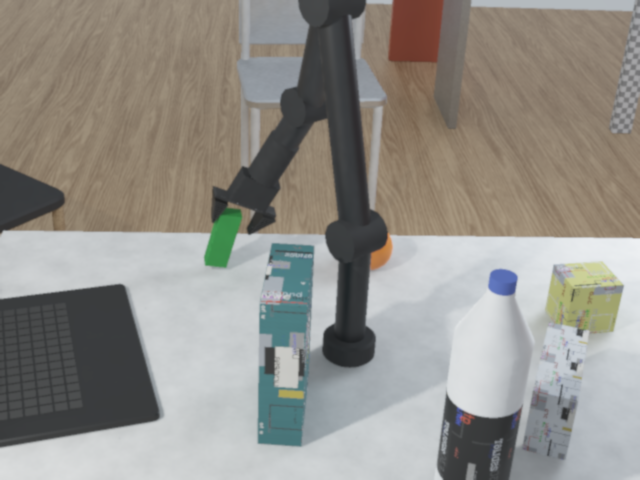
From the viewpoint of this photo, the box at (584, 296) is 4.7 ft away.
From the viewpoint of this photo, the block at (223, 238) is 5.1 ft away.
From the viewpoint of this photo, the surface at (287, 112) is 4.6 ft away.
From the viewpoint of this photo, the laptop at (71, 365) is 4.3 ft away.
